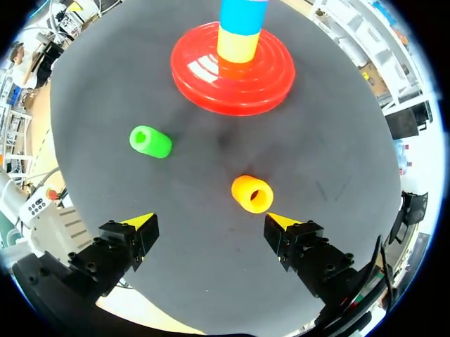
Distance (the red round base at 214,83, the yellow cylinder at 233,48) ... 1.9 inches
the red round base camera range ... 5.7 inches
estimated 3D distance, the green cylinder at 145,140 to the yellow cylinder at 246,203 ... 3.8 inches
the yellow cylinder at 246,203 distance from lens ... 4.4 inches
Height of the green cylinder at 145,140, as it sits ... 2.1 inches
